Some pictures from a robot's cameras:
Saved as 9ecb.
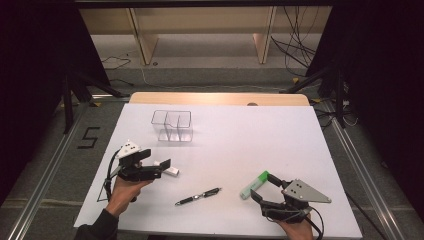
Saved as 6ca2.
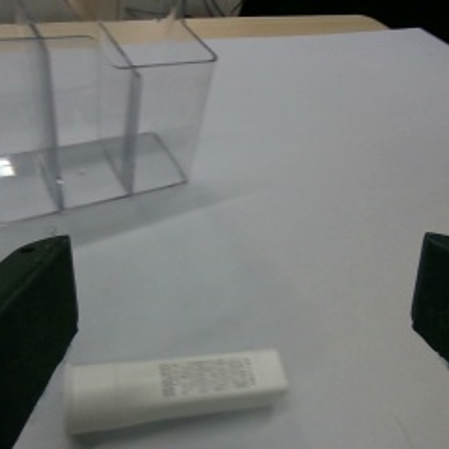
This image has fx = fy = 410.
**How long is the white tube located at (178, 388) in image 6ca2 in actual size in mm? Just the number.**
87

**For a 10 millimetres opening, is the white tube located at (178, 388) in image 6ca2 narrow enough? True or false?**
false

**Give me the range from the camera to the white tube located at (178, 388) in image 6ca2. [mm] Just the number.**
156

